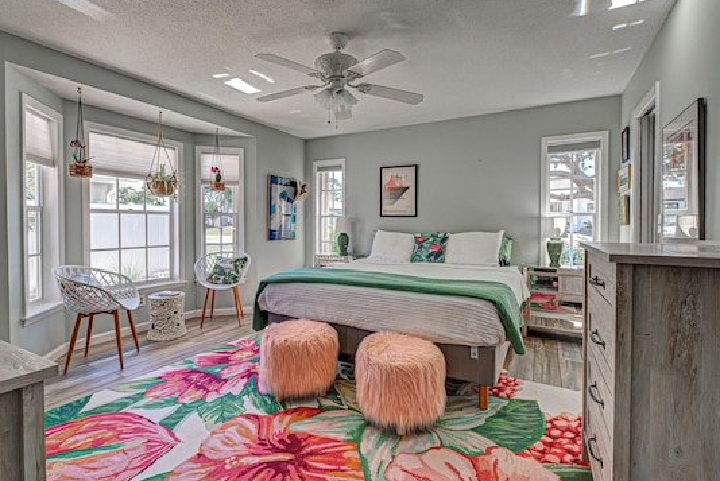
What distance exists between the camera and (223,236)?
4964 millimetres

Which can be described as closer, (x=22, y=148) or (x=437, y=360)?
(x=437, y=360)

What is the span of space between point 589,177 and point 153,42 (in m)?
4.44

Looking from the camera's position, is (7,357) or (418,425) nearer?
(7,357)

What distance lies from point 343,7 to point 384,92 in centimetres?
68

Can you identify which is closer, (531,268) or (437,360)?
(437,360)

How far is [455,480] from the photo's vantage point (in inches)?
71.5

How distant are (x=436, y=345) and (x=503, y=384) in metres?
0.84

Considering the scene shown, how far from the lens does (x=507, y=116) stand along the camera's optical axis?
4.75 meters

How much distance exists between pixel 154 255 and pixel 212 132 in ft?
5.49

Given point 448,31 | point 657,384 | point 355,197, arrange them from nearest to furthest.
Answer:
point 657,384, point 448,31, point 355,197

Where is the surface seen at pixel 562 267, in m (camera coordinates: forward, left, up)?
(4.29, -2.16, -0.30)

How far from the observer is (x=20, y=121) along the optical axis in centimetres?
279

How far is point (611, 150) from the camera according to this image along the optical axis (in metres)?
4.26

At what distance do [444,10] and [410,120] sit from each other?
262 cm

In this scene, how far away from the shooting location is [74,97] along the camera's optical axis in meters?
3.41

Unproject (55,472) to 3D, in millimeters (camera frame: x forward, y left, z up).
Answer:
(1734, 1471, -1122)

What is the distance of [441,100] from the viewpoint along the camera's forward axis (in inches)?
168

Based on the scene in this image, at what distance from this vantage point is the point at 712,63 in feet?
6.49

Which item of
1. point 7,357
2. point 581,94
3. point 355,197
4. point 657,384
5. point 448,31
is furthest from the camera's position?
point 355,197

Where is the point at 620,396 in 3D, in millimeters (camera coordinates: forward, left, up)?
(1231, -799, -484)

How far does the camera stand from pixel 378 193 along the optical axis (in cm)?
556

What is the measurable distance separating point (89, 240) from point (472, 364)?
12.2ft
